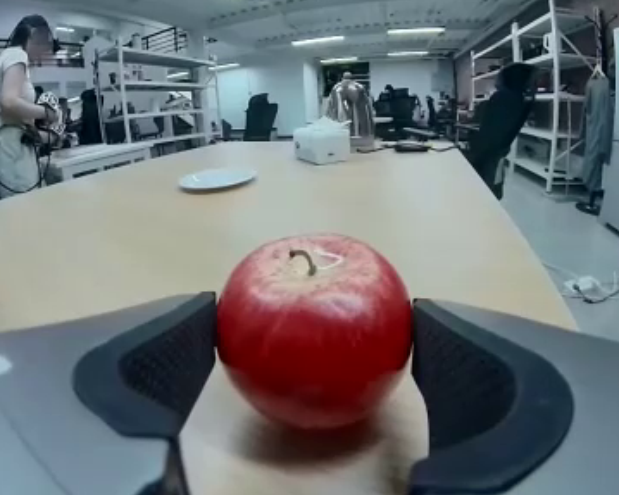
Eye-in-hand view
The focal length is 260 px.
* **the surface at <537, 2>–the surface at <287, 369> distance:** 482.2 centimeters
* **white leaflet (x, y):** not in frame
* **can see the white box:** 1
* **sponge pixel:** not in frame
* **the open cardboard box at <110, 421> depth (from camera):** no open cardboard box in view
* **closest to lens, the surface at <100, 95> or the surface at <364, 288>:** the surface at <364, 288>
